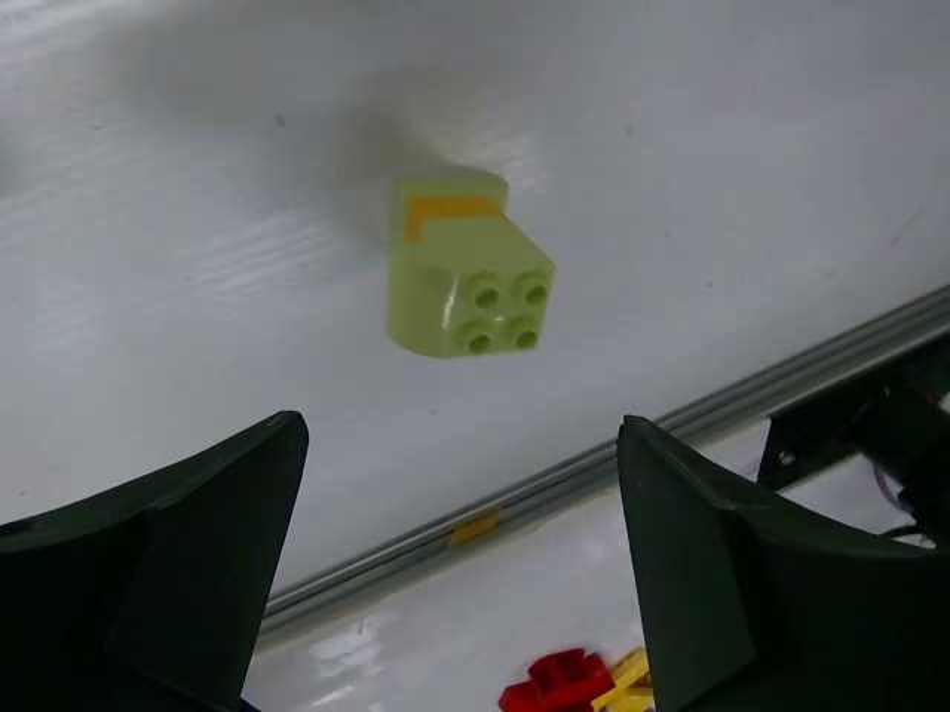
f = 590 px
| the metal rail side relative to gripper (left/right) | Right |
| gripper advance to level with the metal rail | 216mm |
